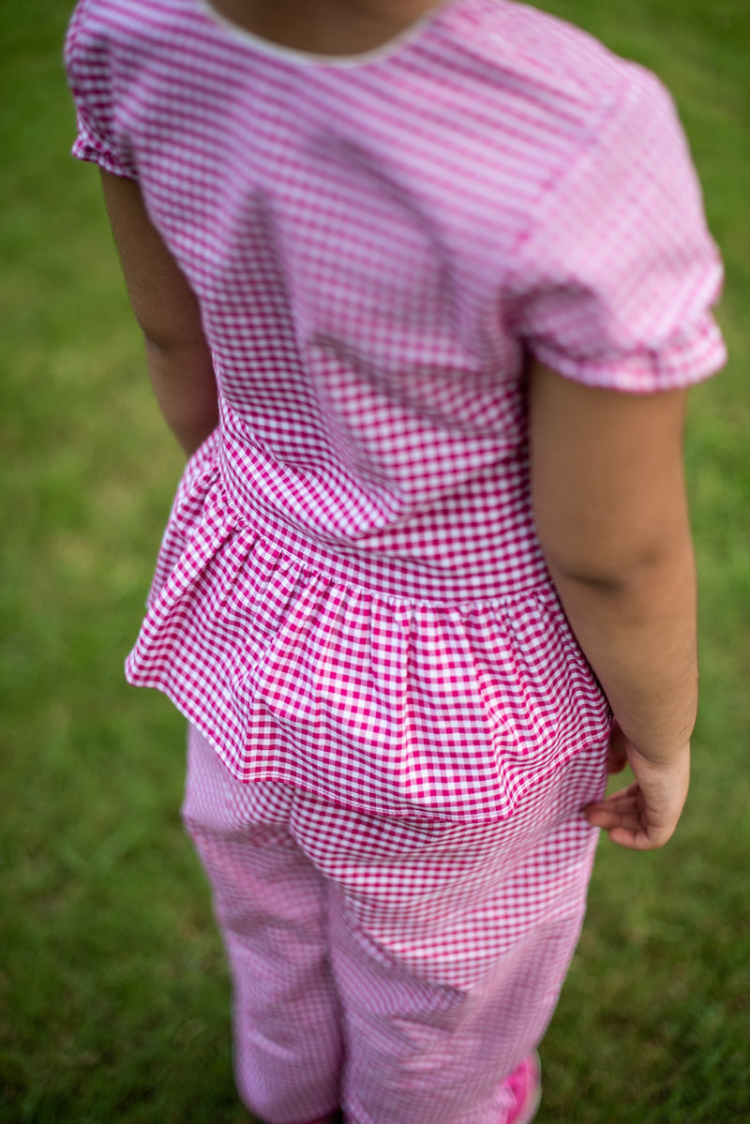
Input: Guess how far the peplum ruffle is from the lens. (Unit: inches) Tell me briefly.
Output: That's 30.5 inches.
